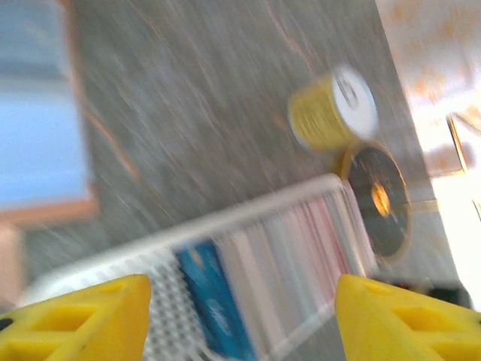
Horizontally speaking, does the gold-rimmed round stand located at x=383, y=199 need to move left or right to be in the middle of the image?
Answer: left
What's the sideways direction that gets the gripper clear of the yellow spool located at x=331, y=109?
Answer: left
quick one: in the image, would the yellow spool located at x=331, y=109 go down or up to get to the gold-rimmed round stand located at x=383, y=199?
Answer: down
